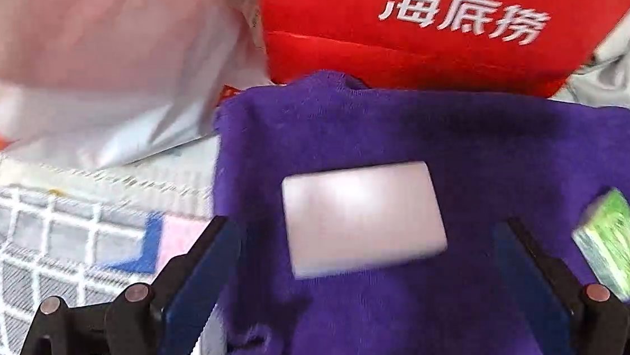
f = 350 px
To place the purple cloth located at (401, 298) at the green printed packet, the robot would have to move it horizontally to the right in the image.
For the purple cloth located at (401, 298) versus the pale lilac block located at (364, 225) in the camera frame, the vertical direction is down.
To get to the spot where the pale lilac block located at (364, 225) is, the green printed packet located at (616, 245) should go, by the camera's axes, 18.5 centimetres left, 3.8 centimetres up and 2.7 centimetres back.
